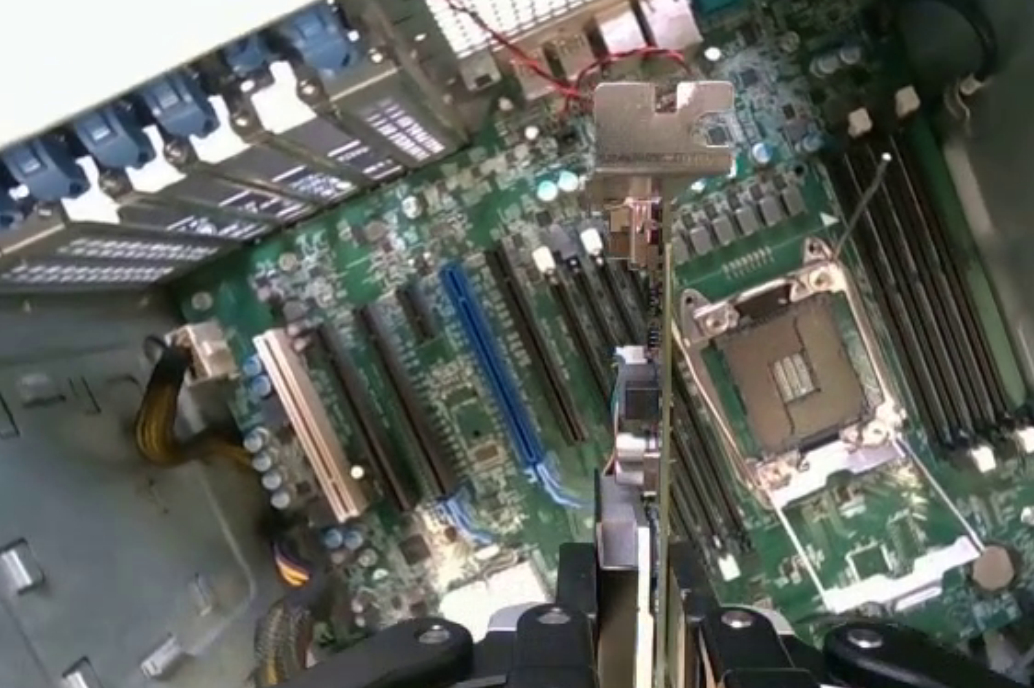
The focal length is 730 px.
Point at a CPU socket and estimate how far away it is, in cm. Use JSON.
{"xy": [784, 359], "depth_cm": 30.6}
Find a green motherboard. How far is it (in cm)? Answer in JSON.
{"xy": [801, 46], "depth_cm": 29.3}
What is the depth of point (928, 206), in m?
0.296
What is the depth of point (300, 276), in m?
0.310
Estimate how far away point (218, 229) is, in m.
0.267
